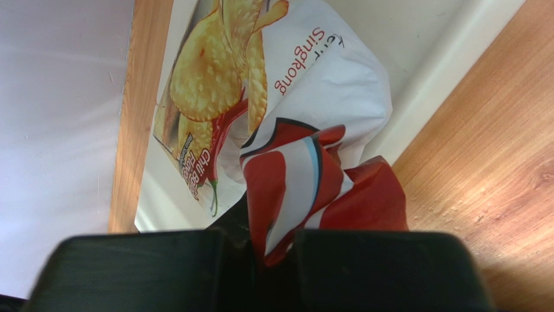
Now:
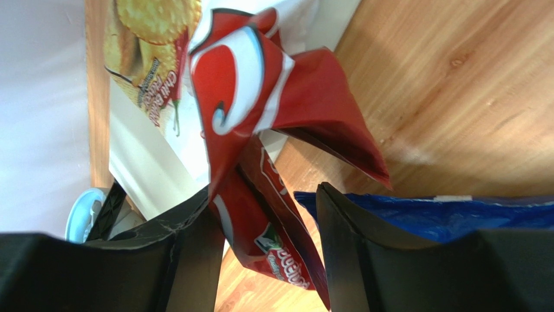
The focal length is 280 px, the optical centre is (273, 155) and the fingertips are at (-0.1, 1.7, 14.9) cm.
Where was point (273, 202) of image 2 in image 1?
out of view
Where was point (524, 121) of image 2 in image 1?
out of view
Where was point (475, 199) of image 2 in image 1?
out of view
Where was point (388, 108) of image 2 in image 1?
[465, 208]
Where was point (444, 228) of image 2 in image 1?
out of view
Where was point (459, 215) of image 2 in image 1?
out of view
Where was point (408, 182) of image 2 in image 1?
[488, 287]
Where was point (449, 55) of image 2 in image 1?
[539, 168]
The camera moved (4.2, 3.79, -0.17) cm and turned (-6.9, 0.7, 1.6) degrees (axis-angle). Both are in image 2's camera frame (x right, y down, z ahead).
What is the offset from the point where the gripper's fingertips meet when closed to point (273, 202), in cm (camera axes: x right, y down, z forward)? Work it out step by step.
Match in image 1: out of view, so can't triangulate
Estimated depth ≈ 12.5 cm
Right of the camera = (x - centre x) · depth / focal length = (273 - 273) · 12.5 / 280 = 0.0 cm
Down from the camera = (y - centre y) · depth / focal length = (202 - 155) · 12.5 / 280 = 2.1 cm
Offset = (right, down, depth) - fingertips = (0.0, 2.1, 12.5) - (-0.1, 1.7, 14.9) = (0.1, 0.4, -2.4) cm
Is that point where the fingertips would close? maybe
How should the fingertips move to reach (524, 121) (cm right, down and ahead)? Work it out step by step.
Match in image 1: out of view, so can't triangulate
Estimated depth ≈ 13.3 cm
Right of the camera ≈ 12.1 cm
Down from the camera ≈ -1.6 cm
Offset = (right, down, depth) - fingertips = (12.1, -1.6, 13.3) - (-0.1, 1.7, 14.9) = (12.2, -3.3, -1.6) cm
Is that point where the fingertips would close? no
